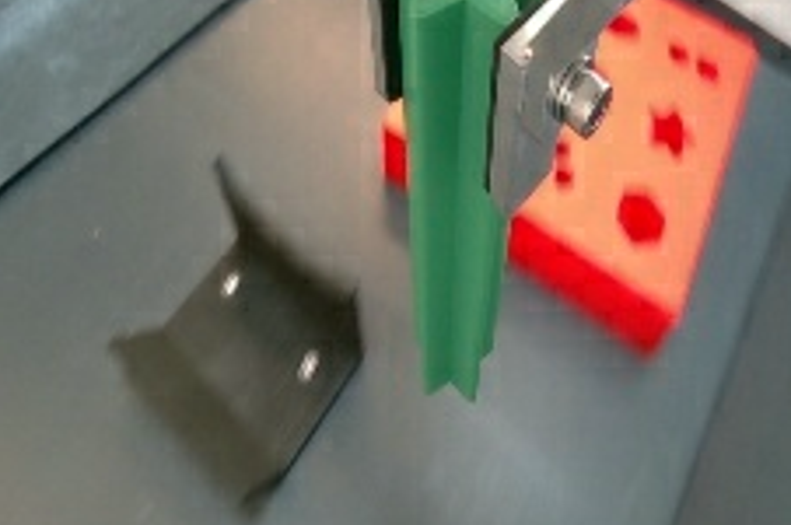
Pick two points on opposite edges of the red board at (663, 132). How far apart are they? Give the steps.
True span ≈ 23.6 cm
Edges: (579, 307), (717, 21)
Apparent span = sqrt((717 - 579)^2 + (307 - 21)^2) = 318 px
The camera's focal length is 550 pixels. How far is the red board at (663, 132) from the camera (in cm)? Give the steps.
Depth = focal length * true span / apparent span = 550 * 23.6 / 318 = 40.8 cm
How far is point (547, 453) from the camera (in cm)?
35.6
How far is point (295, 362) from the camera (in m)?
0.368
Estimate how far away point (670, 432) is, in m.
0.365
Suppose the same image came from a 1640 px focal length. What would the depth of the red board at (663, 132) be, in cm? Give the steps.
Depth = focal length * true span / apparent span = 1640 * 23.6 / 318 = 121.7 cm
